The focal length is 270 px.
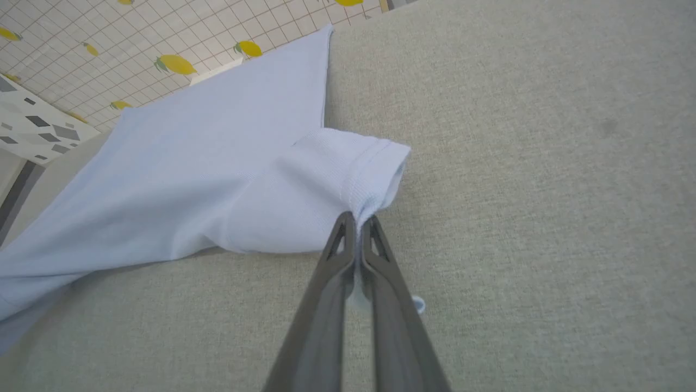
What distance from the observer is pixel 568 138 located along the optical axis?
17.9 centimetres

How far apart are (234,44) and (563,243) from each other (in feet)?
3.12

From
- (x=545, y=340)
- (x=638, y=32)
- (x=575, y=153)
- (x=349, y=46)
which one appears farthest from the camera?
(x=349, y=46)

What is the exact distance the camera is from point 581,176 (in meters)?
0.17

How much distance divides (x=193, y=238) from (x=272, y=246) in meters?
0.11

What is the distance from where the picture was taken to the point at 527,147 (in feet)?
0.60

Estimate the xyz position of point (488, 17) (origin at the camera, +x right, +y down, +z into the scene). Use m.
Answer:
(0.134, -0.173, 0.257)

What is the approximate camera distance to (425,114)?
0.729 feet

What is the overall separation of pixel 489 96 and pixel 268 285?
0.22 m

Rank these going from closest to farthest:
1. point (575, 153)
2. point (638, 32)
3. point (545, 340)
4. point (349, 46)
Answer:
1. point (545, 340)
2. point (575, 153)
3. point (638, 32)
4. point (349, 46)

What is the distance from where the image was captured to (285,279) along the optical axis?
7.84 inches

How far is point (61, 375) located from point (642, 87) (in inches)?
21.77

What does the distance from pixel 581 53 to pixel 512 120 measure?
0.278 feet

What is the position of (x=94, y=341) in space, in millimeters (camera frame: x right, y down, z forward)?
(-241, 137, 242)

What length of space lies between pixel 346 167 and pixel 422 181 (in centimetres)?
9.0

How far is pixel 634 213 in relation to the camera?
0.495ft

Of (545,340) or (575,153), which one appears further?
(575,153)

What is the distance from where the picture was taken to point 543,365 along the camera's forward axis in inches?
5.35

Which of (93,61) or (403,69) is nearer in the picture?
(403,69)

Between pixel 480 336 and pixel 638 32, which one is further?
pixel 638 32

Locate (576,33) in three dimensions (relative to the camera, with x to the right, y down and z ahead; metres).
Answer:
(0.186, -0.134, 0.214)

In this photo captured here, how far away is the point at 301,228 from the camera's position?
0.456ft

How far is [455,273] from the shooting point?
0.17 m
